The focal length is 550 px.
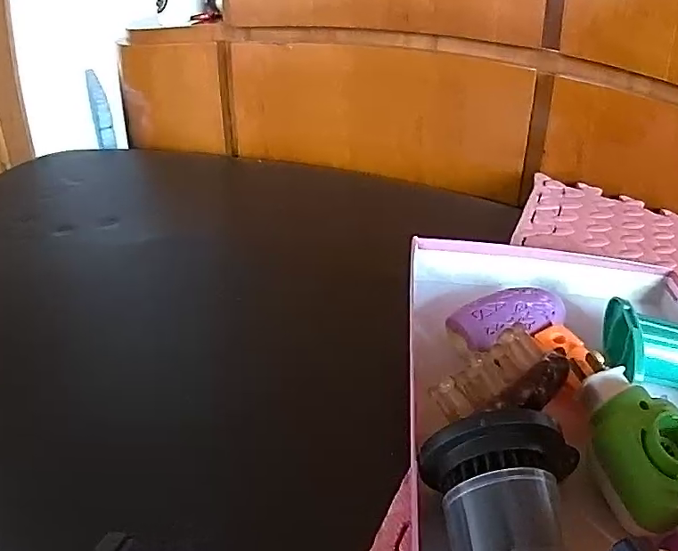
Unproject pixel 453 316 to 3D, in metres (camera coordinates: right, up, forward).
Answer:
(0.059, -0.021, 0.282)

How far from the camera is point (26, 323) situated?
390mm

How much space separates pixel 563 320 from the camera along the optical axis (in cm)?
28.9

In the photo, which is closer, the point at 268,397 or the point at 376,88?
the point at 268,397

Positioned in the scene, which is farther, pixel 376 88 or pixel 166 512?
pixel 376 88

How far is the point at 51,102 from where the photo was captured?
156.2cm

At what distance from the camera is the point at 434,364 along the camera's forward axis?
27.9cm

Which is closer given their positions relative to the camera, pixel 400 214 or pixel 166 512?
pixel 166 512

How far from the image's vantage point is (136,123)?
79.5 centimetres

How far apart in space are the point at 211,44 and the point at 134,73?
0.19 meters

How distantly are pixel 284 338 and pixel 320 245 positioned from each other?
0.13 m

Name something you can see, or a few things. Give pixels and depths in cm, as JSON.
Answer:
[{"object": "black cap", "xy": [494, 443], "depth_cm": 17.9}]

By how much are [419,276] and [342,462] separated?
0.13 m

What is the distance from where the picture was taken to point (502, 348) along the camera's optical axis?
211mm

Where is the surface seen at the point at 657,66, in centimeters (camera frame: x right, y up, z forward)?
(29.4, 21.5, 43.6)

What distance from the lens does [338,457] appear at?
26.3 cm

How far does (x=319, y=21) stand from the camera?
57.2 cm

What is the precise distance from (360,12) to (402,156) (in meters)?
0.17
